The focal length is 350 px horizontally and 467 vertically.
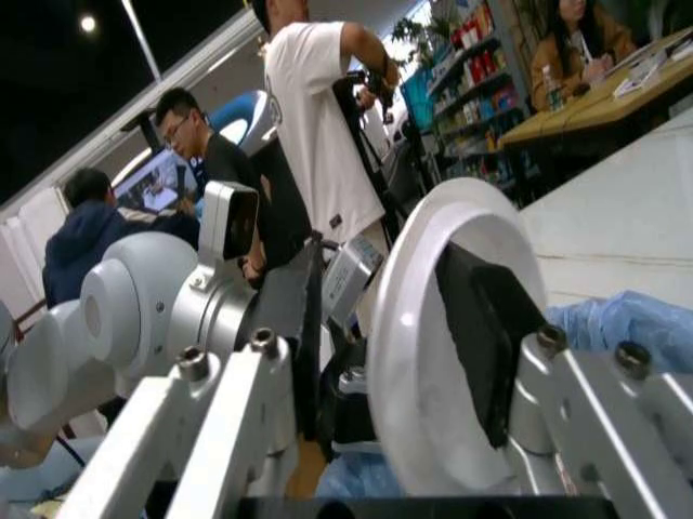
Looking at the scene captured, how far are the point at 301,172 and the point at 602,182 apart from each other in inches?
33.88

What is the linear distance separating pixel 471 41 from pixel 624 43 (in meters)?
1.049

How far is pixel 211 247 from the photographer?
0.802 ft

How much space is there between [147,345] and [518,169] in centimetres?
213.6

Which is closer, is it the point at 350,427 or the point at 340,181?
the point at 350,427

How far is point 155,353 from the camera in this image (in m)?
0.247

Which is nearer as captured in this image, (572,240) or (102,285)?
(102,285)

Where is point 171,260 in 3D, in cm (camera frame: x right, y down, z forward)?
(-13.1, 0.0, 26.2)

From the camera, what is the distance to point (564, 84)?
1770 mm

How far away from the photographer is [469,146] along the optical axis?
341.9 cm

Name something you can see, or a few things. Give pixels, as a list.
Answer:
- white round lid-like disc [434,346]

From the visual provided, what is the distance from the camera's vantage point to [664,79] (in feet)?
3.663

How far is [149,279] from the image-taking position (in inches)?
9.70

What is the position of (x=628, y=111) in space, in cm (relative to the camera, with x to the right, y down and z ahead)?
(92.0, -36.1, 112.9)

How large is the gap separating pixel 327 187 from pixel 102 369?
95.1cm

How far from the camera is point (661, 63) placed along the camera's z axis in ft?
4.302

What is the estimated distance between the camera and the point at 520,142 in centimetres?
183.0

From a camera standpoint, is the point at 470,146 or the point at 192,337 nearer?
the point at 192,337
